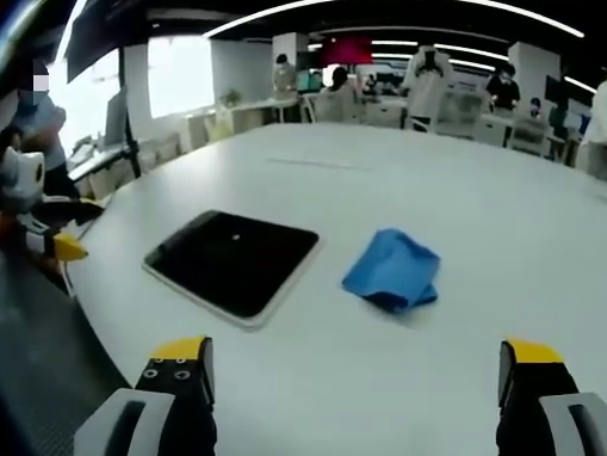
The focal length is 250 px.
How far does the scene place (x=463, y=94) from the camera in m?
1.458

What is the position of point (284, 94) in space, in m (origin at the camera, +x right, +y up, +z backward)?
(-0.397, 2.238, -3.850)

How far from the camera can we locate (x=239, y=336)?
0.215 m

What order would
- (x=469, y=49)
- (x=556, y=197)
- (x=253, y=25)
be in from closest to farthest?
(x=556, y=197), (x=469, y=49), (x=253, y=25)

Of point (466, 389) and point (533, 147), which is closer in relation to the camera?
point (466, 389)

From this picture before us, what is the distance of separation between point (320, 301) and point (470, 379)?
0.160 metres

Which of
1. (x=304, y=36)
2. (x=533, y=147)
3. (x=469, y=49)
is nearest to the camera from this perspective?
(x=533, y=147)

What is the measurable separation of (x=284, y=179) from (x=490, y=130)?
2759 mm

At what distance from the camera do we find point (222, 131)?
3.983 metres

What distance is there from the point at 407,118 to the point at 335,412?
8.777 feet

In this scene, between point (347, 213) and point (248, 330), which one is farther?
point (347, 213)

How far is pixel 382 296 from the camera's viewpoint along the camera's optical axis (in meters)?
0.222

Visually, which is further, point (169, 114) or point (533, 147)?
point (169, 114)

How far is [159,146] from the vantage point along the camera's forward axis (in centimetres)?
412.9

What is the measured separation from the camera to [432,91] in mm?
1851

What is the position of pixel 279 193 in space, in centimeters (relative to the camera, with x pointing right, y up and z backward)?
(-4.6, 6.4, -47.4)

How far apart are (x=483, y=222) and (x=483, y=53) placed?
6.009 m

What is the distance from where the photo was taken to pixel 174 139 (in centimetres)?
438.5

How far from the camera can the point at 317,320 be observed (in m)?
0.224

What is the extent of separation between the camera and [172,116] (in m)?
4.283

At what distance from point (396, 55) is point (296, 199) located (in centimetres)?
598.1

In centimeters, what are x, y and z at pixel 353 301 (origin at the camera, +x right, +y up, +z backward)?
(4.8, -7.3, -23.8)

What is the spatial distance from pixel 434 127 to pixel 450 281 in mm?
1887
